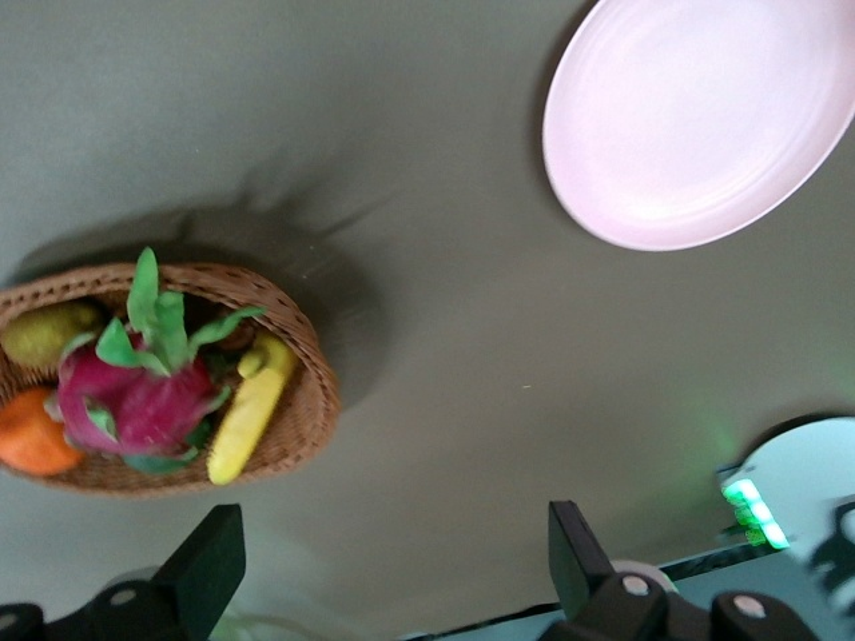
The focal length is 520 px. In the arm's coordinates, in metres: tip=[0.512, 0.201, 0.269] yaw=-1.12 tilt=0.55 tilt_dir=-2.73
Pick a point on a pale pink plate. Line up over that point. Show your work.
Pale pink plate: at (692, 110)
Spot straight below the gripper: (419, 178)
Error right in the picture ≈ 0.182 m
Error up in the picture ≈ 0.050 m
Picture right, in the arm's axes = (cos(yaw), sin(yaw)) = (cos(-1.12), sin(-1.12)) = (0.436, -0.900)
Picture up, in the arm's axes = (-sin(yaw), cos(yaw)) = (0.900, 0.436)
Move = error right × picture right + error up × picture up = 0.182 × (0.436, -0.900) + 0.050 × (0.900, 0.436) = (0.124, -0.142) m
New position = tip + move = (0.512, 0.201) + (0.124, -0.142) = (0.636, 0.059) m
Distance to move = √(0.124² + (-0.142)²) = 0.189 m
Lined up before the move (within 0.02 m)? 0.189 ≥ 0.02, so no
